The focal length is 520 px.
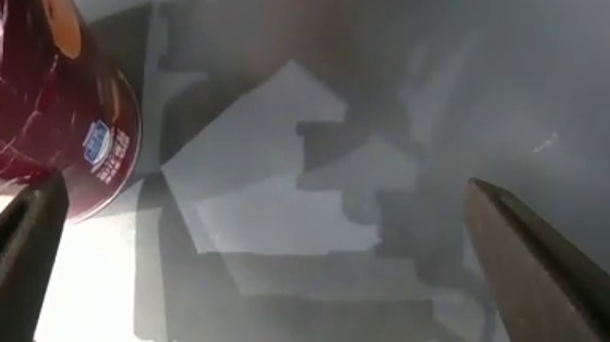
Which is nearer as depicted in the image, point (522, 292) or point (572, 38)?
point (522, 292)

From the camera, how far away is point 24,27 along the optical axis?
89 millimetres

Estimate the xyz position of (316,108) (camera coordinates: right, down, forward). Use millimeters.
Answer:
(4, -25, 209)

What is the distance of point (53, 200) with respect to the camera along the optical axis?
10.9cm

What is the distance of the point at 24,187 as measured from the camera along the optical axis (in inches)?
4.46

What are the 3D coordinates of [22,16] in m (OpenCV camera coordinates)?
(-0.050, -0.028, 0.088)

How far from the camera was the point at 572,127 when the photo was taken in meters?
0.226

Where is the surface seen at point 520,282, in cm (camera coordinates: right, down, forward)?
(4.1, 2.2, 10.4)

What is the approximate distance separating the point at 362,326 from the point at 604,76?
14.5cm

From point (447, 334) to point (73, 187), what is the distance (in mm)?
142

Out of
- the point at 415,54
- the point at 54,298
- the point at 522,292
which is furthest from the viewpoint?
the point at 415,54

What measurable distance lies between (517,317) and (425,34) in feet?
0.484

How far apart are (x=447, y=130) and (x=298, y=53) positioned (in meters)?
0.067

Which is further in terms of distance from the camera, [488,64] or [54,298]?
[488,64]

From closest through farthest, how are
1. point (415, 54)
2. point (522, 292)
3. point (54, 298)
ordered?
point (522, 292)
point (54, 298)
point (415, 54)

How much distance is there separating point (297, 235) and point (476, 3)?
124 mm

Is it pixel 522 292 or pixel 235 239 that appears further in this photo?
pixel 235 239

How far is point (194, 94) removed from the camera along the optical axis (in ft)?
0.664

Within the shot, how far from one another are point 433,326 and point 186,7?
0.157 metres

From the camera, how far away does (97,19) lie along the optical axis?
0.663ft

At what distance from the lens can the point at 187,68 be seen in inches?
8.05

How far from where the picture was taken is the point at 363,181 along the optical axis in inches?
8.08

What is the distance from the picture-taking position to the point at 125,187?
18.9 centimetres
